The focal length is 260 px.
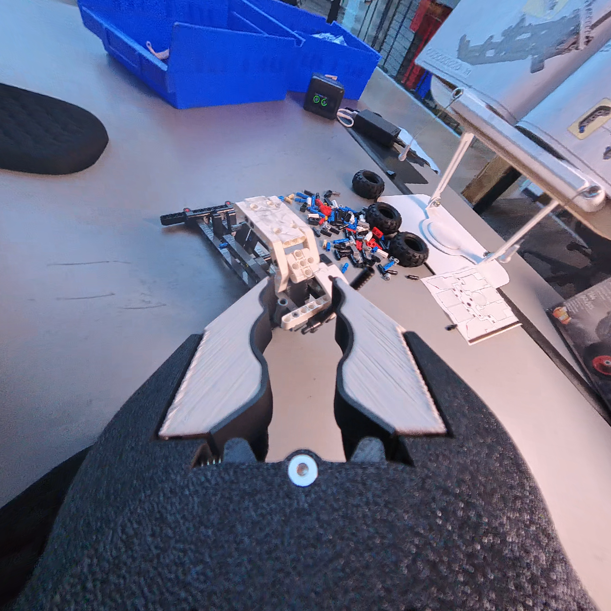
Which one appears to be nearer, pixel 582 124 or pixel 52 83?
pixel 582 124

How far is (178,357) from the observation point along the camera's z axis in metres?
0.08

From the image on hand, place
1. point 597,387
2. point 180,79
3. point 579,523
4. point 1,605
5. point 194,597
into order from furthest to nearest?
point 180,79, point 597,387, point 579,523, point 1,605, point 194,597

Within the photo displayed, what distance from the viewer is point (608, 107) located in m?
0.24

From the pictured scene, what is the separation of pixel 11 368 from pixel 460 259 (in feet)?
1.72

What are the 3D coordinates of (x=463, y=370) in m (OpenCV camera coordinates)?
(0.180, 0.074, 0.293)

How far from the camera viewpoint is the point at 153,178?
0.31 m

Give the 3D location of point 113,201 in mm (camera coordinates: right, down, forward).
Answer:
(-203, -110, 271)

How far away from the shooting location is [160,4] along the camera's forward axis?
45.2cm

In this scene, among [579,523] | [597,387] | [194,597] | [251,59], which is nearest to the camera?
[194,597]

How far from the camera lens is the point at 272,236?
0.16m

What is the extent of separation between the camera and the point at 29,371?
172mm

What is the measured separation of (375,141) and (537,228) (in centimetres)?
296.0

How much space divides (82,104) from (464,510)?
533 mm

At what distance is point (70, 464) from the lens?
14.3 centimetres

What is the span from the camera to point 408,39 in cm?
405.7

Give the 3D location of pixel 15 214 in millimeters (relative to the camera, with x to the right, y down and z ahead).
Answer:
(-259, -81, 229)

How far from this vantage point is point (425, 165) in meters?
0.61

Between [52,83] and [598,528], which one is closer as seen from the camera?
[598,528]

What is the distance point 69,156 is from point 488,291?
0.55 m

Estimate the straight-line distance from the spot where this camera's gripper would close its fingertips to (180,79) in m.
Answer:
0.43

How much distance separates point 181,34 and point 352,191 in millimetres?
306

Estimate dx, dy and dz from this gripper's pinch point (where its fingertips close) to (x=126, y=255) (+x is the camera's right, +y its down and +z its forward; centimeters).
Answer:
(-16.8, -3.3, 8.8)

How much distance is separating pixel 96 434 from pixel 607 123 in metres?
0.49

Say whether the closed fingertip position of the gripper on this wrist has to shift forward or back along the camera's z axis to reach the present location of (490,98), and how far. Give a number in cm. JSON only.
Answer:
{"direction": "forward", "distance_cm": 14.4}

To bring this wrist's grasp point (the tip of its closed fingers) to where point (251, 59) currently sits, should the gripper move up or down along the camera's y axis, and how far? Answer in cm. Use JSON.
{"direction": "up", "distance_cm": 40.2}
